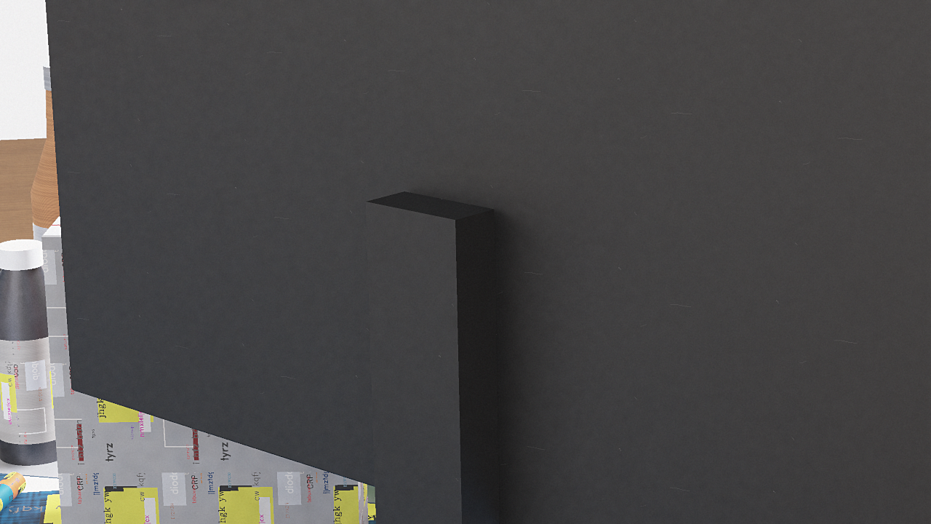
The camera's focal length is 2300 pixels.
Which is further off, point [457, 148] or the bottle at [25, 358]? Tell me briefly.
The bottle at [25, 358] is the more distant one.
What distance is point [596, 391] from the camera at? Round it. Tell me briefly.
Looks like 99cm.
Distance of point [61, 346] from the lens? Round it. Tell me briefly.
It's about 130cm away.
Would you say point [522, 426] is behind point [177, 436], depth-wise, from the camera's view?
no
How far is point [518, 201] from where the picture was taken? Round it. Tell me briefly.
Close to 100cm.
